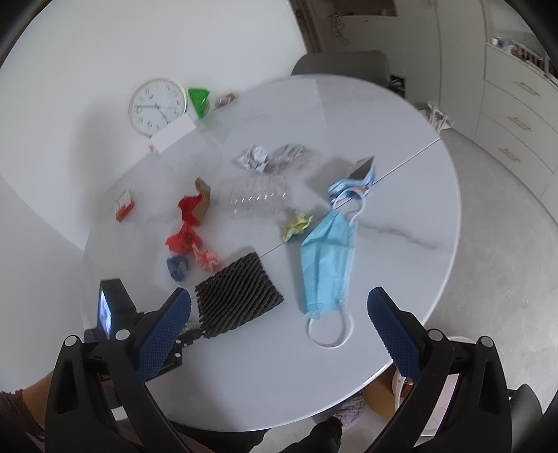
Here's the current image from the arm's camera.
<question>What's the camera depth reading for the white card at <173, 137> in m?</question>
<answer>About 0.742 metres.</answer>
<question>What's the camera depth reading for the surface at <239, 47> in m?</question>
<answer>About 0.663 metres.</answer>
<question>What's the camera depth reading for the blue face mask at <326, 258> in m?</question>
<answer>About 0.272 metres.</answer>
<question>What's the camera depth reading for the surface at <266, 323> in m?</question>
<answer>About 0.279 metres.</answer>
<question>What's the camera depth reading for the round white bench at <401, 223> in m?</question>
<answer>About 0.293 metres.</answer>
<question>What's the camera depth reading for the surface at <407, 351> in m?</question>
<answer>About 0.064 metres.</answer>
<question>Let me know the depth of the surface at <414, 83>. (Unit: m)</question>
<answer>About 1.308 metres.</answer>
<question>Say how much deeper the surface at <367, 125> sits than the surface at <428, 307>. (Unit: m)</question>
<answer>About 0.229 metres.</answer>
